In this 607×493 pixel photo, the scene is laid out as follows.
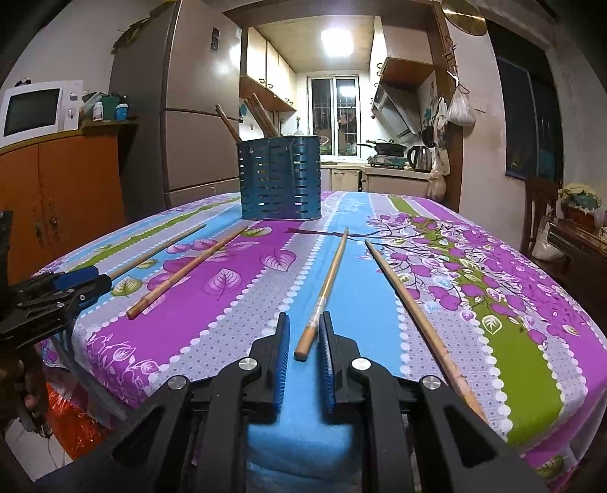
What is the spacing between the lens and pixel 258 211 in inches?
15.47

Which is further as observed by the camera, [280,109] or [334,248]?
[280,109]

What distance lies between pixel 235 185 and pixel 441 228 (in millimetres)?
1150

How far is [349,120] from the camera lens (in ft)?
9.993

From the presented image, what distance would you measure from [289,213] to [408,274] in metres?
0.239

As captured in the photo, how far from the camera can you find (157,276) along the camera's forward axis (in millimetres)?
200

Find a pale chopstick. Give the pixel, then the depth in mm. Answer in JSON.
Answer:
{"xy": [326, 288], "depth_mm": 172}

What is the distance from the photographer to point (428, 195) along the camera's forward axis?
1.316m

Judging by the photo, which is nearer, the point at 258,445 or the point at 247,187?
the point at 258,445

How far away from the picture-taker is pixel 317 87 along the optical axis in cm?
287.3

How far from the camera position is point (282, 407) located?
0.083 m

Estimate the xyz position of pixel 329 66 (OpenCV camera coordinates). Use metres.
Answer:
(0.387, -2.764, 2.510)

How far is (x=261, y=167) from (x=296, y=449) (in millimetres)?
375

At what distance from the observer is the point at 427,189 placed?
4.600ft

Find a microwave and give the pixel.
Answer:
(36, 110)

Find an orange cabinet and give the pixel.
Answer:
[65, 190]

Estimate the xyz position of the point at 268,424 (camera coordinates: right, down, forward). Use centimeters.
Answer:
(-1.4, 6.6, 7.5)

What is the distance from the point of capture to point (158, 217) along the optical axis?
1.615 feet

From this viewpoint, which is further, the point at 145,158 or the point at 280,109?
the point at 280,109

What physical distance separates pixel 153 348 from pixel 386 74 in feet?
7.287
